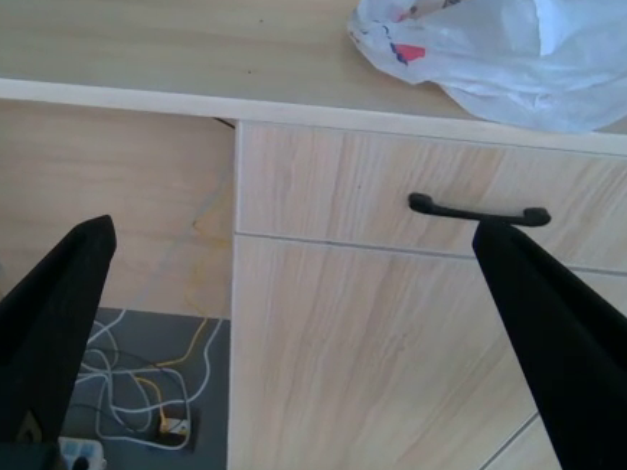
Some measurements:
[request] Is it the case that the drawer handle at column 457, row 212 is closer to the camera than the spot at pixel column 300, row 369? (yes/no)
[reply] Yes.
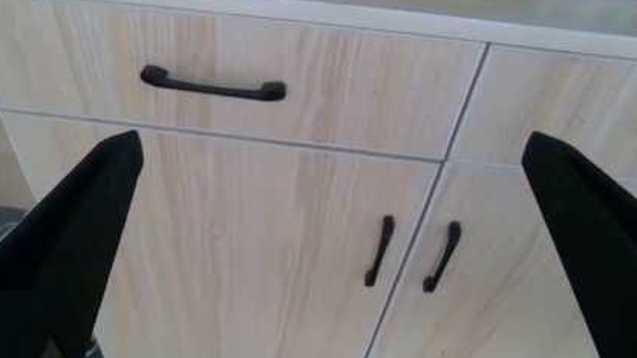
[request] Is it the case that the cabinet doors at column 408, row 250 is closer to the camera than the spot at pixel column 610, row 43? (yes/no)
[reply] No.
